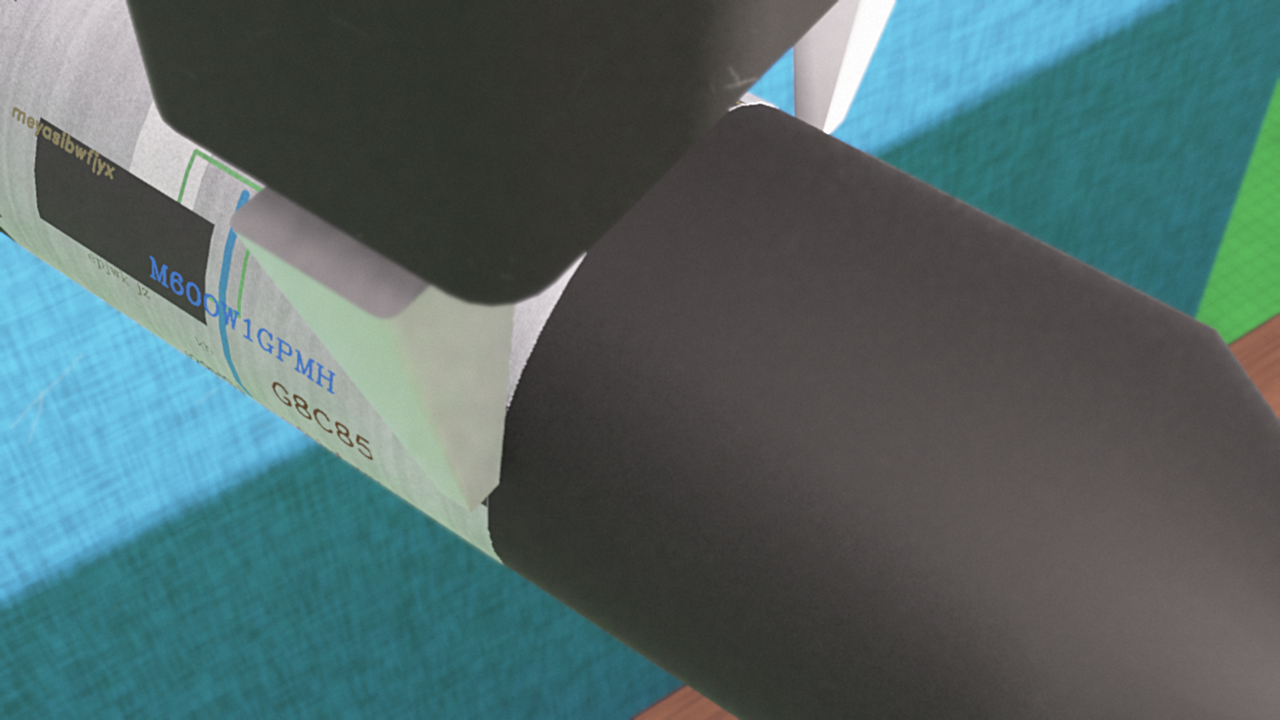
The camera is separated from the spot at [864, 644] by 0.231 metres.
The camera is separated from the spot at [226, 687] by 0.941 metres.
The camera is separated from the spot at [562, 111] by 0.160 metres.
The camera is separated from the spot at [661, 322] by 0.243 metres.
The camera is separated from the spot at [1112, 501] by 0.223 metres.
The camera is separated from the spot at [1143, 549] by 0.223 metres.
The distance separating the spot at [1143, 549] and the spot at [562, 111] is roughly 0.106 metres.
